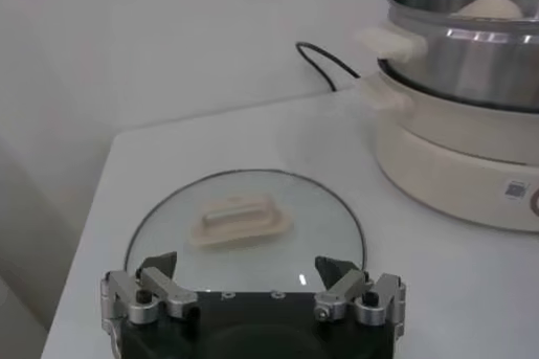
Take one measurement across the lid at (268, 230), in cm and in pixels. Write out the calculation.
True span ≈ 28.2 cm
Endpoints: (137, 230), (361, 230)
Apparent span = 361 − 137 = 224 px
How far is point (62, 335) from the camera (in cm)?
36.0
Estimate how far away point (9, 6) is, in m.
0.544
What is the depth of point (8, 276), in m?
0.875
